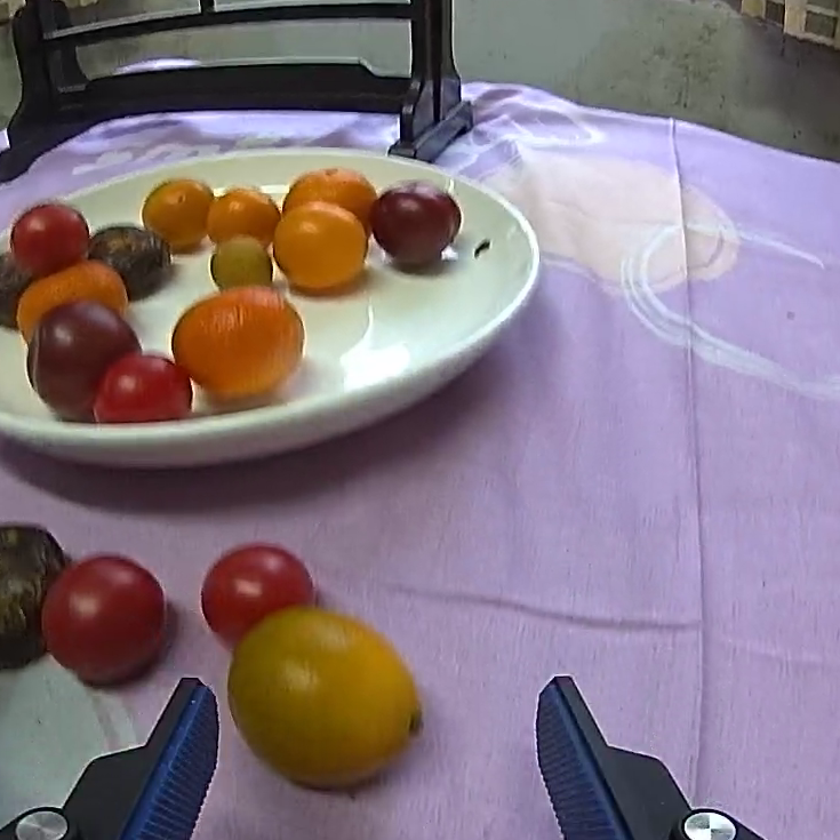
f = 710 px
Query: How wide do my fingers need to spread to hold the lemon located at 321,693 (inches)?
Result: approximately 1.6in
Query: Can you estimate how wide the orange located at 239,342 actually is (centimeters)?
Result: approximately 3.8cm
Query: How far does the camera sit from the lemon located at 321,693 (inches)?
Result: approximately 5.3in
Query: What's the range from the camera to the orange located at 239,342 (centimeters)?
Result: approximately 20.7cm
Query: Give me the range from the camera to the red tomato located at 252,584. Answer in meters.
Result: approximately 0.165m
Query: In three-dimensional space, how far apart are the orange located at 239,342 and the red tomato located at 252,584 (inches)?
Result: approximately 3.2in
